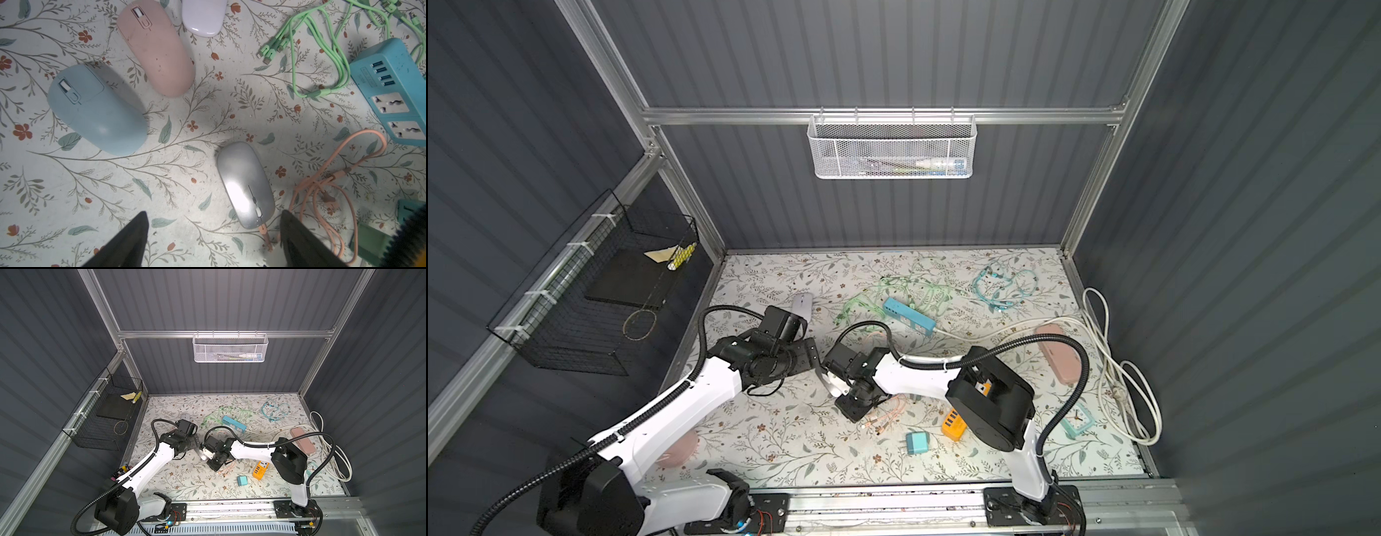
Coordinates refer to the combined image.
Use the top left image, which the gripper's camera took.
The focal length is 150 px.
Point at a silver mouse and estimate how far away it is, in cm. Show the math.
Pixel: (247, 184)
Edges: (229, 143), (264, 229)
Span in pixels = √((264 - 229)² + (229 - 143)²) = 93 px
Real span ≈ 12.7 cm
Depth = focal length · real span / span in pixels = 150 · 12.7 / 93 = 20.5 cm
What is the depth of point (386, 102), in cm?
22.9
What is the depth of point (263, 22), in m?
0.222
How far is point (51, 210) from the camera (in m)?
0.176
